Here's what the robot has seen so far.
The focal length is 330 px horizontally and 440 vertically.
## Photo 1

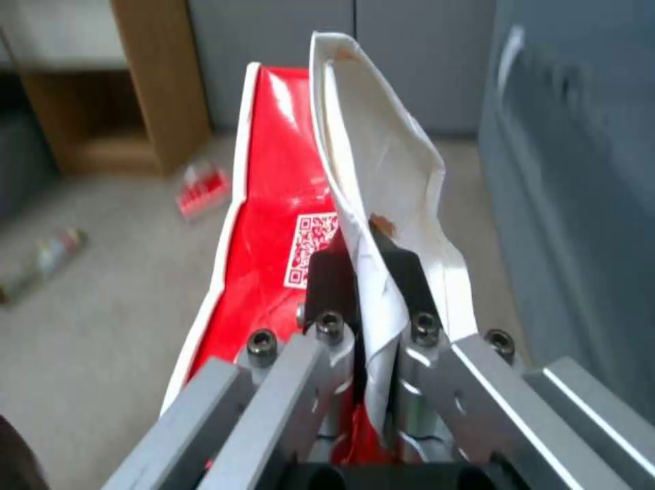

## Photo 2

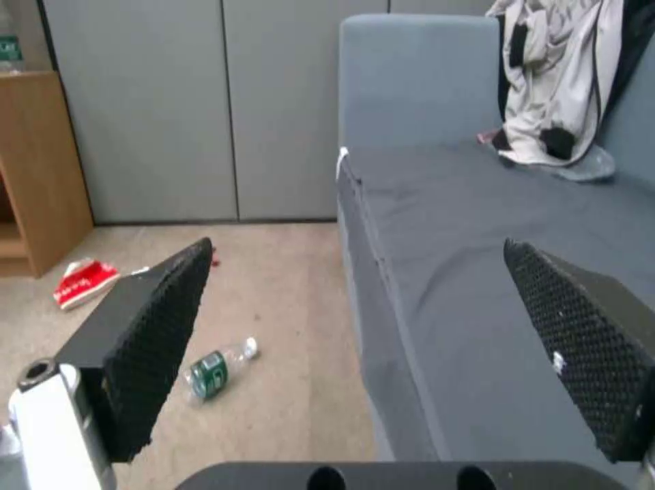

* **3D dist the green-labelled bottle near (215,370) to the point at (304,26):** 90.1 cm
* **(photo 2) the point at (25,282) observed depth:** 102.7 cm
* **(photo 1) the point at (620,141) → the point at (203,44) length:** 119.1 cm
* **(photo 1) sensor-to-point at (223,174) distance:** 99.0 cm
